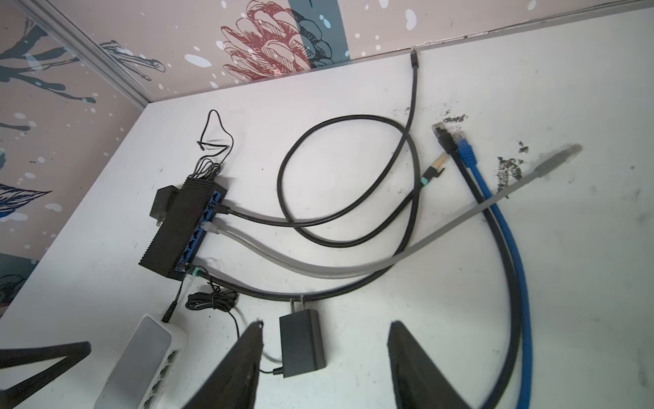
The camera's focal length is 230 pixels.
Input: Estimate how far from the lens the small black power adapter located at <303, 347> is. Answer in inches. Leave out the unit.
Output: 8.3
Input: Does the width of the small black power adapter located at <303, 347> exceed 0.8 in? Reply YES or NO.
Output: YES.
